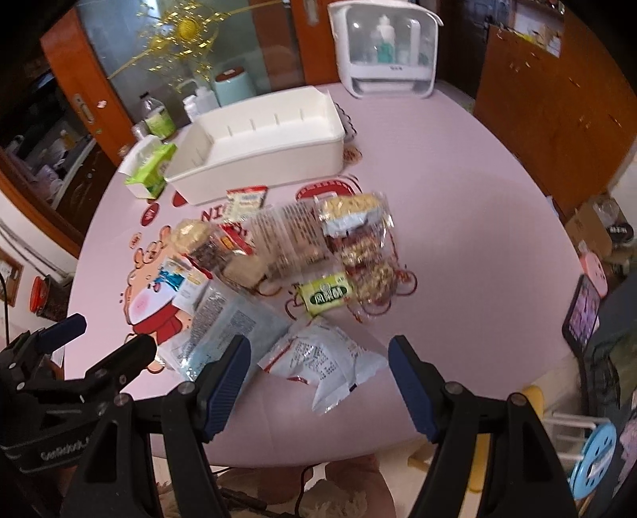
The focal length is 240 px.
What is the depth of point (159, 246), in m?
0.387
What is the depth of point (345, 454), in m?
0.223
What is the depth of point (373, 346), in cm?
27.6
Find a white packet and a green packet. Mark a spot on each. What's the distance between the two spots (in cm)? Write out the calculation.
White packet: at (317, 355), depth ~ 22.9 cm
Green packet: at (323, 294), depth ~ 29.2 cm
Difference in the image plane ~ 5.6 cm
Depth difference = 29.2 - 22.9 = 6.3 cm
Distance = sqrt(difference in the image plane**2 + depth difference**2) = sqrt(5.6**2 + 6.3**2) = 8.4 cm
